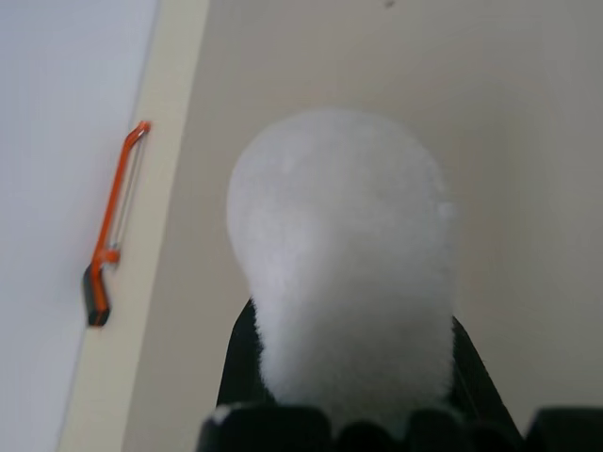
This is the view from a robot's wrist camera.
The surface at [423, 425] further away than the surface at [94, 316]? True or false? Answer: false
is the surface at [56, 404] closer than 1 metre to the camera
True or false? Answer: true
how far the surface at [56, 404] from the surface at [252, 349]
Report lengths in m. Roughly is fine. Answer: 0.65 metres
